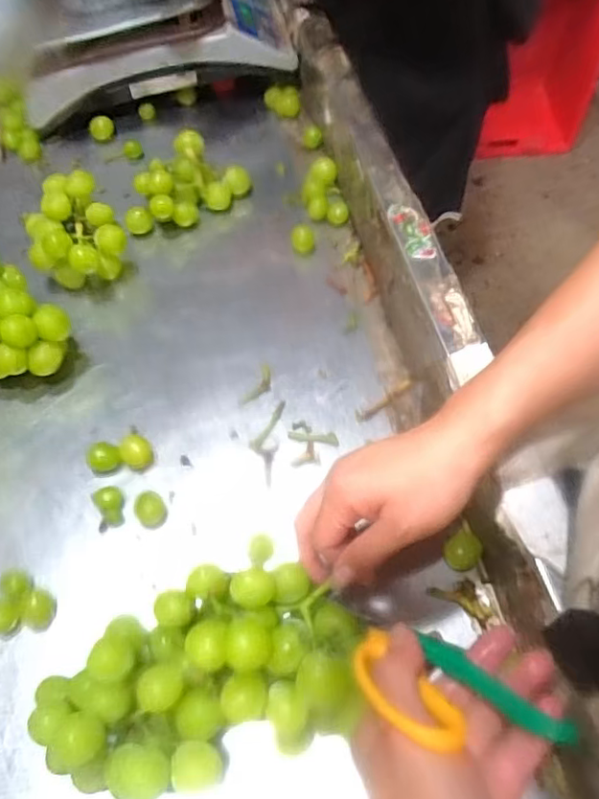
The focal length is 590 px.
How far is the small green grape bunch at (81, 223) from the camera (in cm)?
57.8
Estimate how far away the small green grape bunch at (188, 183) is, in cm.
59.8
